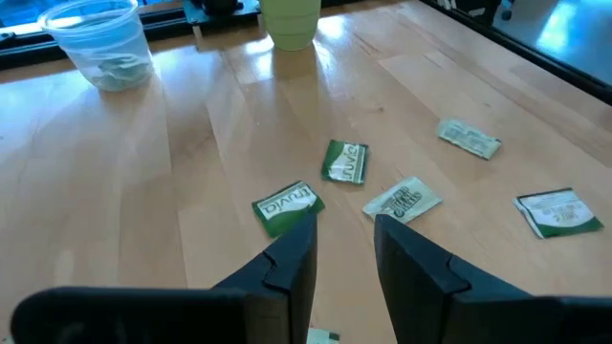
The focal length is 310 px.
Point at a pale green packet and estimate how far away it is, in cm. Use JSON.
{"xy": [342, 168], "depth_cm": 29.4}
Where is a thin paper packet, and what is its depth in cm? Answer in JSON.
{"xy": [408, 199], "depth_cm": 26.7}
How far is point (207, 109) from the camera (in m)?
0.367
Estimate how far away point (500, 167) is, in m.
0.290
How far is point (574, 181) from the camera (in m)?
0.276
